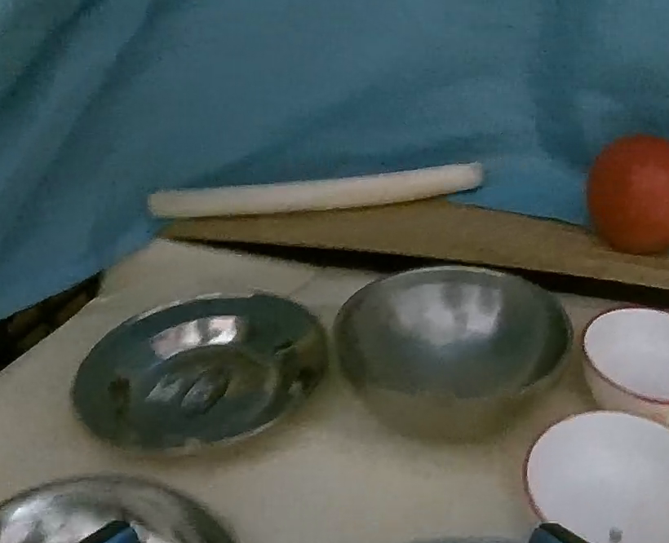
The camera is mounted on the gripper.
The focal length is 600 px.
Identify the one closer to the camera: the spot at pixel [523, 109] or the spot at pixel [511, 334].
spot at pixel [511, 334]
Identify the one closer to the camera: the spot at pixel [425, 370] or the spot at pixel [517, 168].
spot at pixel [425, 370]
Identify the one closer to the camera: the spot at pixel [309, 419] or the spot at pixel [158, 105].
spot at pixel [309, 419]
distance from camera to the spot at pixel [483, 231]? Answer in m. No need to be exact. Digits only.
0.38
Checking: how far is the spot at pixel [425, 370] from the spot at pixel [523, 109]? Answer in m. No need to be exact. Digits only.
0.21
